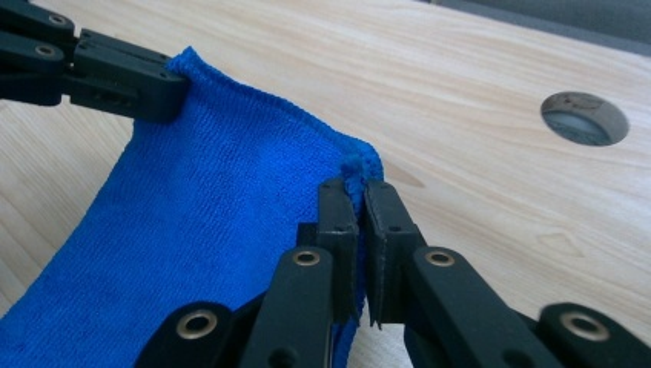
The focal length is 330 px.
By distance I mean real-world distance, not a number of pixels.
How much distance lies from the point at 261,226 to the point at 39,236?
0.155 metres

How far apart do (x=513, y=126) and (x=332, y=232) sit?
7.47 inches

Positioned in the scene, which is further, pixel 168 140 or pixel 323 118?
pixel 323 118

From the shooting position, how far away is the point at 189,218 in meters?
0.157

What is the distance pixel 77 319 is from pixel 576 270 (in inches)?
9.26

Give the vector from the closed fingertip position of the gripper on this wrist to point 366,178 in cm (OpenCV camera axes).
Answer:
(0.5, -0.8, 0.0)

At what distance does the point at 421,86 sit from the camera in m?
0.244

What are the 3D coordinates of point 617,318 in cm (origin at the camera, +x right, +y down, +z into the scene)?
(13.0, 6.0, 14.8)

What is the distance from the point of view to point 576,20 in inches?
47.66

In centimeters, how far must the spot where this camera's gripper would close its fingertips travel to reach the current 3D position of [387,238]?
3.7

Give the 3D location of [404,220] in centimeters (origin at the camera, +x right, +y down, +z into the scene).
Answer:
(2.0, 0.9, 8.2)

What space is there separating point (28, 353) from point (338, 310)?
0.144m

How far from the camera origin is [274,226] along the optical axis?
137 millimetres

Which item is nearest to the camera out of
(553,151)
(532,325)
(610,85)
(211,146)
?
(532,325)

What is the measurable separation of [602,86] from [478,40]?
3.66 inches

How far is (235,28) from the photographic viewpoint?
31.1 centimetres

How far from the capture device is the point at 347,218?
8.4 cm

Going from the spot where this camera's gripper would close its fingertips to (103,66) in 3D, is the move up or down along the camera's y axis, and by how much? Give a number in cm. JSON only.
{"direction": "up", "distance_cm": 4.9}

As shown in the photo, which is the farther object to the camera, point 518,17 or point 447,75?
point 518,17

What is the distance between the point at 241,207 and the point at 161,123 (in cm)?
5.1

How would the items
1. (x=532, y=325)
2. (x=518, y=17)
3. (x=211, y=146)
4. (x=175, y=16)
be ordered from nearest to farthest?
(x=532, y=325) < (x=211, y=146) < (x=175, y=16) < (x=518, y=17)

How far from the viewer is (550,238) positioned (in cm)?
17.1

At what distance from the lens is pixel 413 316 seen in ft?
0.235

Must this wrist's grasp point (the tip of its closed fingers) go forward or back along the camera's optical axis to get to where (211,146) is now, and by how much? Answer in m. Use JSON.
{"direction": "forward", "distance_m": 0.034}

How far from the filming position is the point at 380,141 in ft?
0.713

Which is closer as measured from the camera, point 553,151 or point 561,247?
point 561,247

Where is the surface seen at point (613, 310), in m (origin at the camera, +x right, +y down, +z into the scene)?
(0.130, 0.057, 0.150)
